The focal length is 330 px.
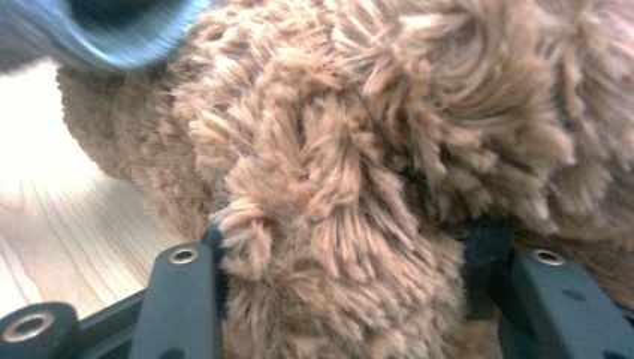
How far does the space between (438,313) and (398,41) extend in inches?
2.34

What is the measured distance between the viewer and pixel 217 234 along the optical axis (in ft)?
0.25

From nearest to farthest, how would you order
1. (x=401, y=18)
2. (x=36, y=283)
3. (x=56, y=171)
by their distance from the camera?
(x=401, y=18) < (x=36, y=283) < (x=56, y=171)

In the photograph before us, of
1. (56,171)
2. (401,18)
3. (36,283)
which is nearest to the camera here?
(401,18)

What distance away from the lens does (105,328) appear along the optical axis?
0.06 meters

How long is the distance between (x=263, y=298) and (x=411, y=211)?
3.8cm

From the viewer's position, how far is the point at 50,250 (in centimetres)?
17.2

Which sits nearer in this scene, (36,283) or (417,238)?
(417,238)

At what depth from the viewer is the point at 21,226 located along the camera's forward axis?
0.609 feet

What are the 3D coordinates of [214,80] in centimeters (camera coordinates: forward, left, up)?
(8.6, 2.7, 2.6)

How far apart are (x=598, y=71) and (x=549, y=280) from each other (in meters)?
0.04

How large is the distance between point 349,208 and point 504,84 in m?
0.04

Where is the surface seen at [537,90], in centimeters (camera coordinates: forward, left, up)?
(6.2, -4.2, 1.7)

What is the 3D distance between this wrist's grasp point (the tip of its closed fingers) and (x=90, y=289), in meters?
0.13

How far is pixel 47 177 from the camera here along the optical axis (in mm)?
219

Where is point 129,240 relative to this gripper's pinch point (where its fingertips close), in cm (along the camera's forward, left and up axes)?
(6.3, 11.1, -2.7)

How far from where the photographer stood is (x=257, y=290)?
73mm

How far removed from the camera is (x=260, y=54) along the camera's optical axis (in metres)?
0.08

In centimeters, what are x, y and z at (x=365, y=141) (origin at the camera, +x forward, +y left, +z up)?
(7.0, -1.1, 0.8)

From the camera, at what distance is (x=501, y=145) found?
66 millimetres

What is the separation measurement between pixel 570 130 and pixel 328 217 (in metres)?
0.05

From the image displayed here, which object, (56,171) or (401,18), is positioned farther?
(56,171)

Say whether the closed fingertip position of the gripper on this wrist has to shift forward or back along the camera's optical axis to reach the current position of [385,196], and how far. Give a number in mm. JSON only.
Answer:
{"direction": "back", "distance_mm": 43}

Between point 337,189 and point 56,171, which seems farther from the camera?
point 56,171

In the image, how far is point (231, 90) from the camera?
8.4 centimetres

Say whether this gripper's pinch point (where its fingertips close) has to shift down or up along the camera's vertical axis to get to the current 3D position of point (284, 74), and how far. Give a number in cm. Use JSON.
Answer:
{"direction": "up", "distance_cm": 3.1}
